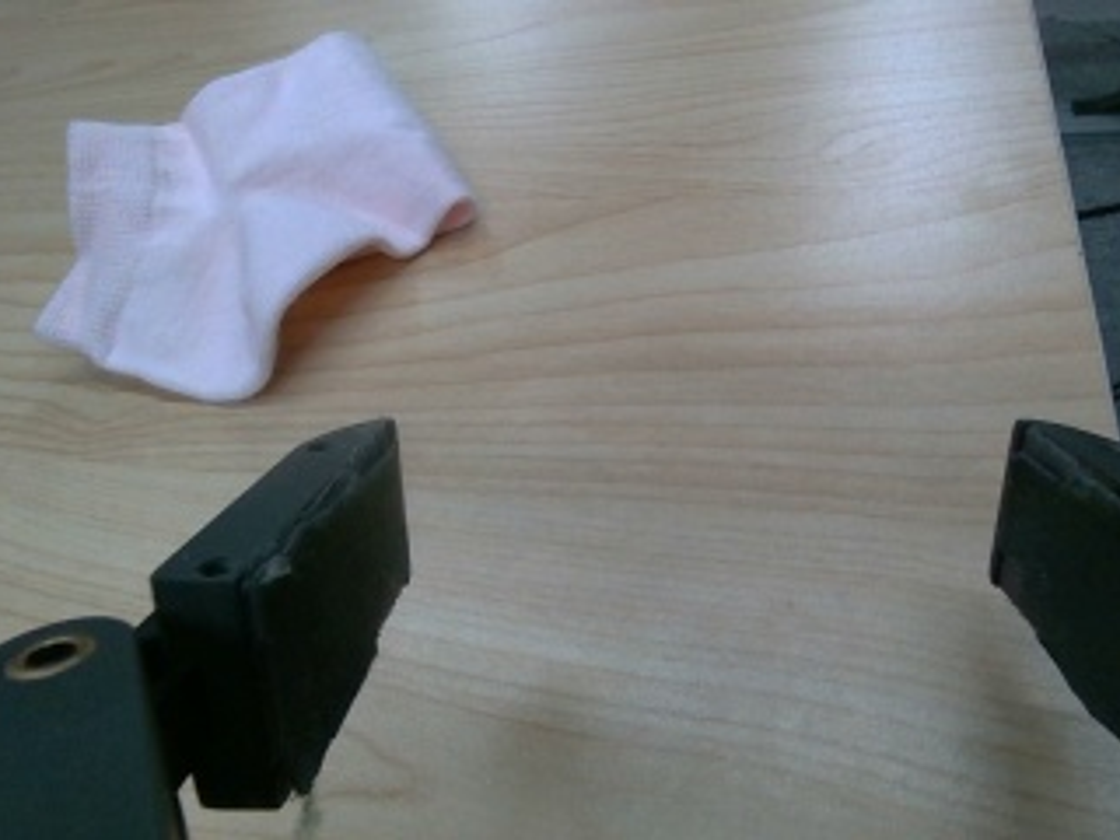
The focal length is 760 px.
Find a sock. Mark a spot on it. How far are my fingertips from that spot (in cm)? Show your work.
Where the fingertips would meet: pixel (699, 463), depth ≈ 11.2 cm
Sock: pixel (229, 201), depth ≈ 18.7 cm
Ahead = object depth - fingertip depth = 18.7 - 11.2 = 7.5 cm
Right of the fingertips ≈ -11.0 cm
Down from the fingertips ≈ -6.1 cm
Total distance = √(ahead² + right² + down²) = √(7.5² + (-11.0)² + (-6.1)²) = 14.6 cm
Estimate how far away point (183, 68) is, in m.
0.285
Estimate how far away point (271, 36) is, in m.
0.289
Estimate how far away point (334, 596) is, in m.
0.076
